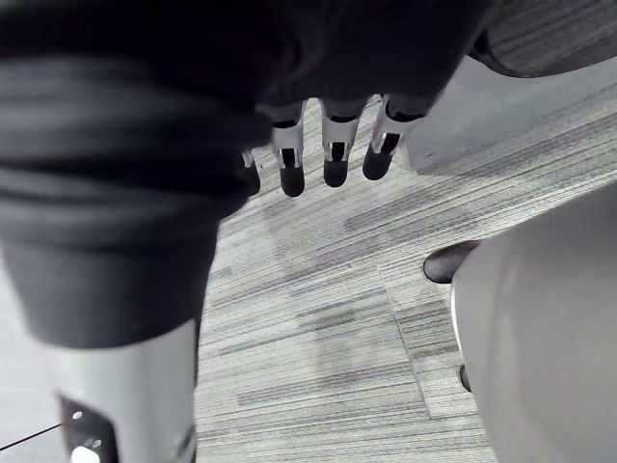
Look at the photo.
nearer to lens (the point at <171, 364> / the point at <259, 394>) - The point at <171, 364>
more distant: the point at <268, 226> or the point at <593, 358> - The point at <268, 226>
sensor-to-point at <254, 204> distance - 31 inches
depth of the point at <460, 29> - 3 inches
measured depth of the point at <485, 330> - 7 inches
the point at <268, 226> ↔ the point at <254, 204> distance - 3 inches
